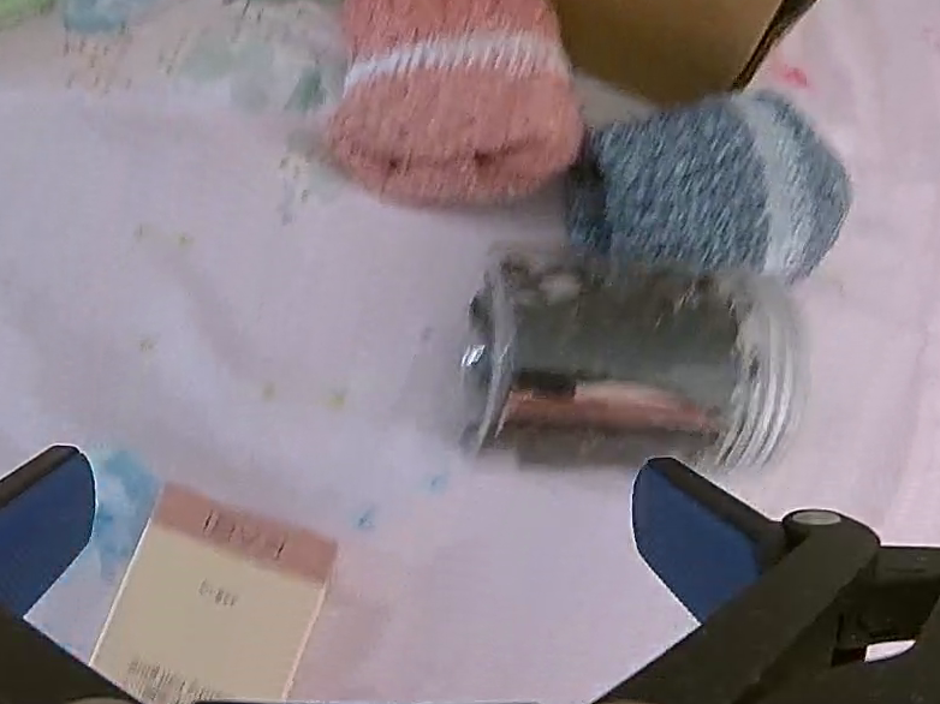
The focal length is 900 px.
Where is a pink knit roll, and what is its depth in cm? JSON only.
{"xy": [457, 69], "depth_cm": 23.8}
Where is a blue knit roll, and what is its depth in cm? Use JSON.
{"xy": [711, 184], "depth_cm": 22.5}
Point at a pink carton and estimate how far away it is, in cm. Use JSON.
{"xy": [224, 591], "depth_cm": 17.3}
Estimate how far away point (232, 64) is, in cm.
27.6
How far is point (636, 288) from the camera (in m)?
0.201
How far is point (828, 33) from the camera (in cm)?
31.8
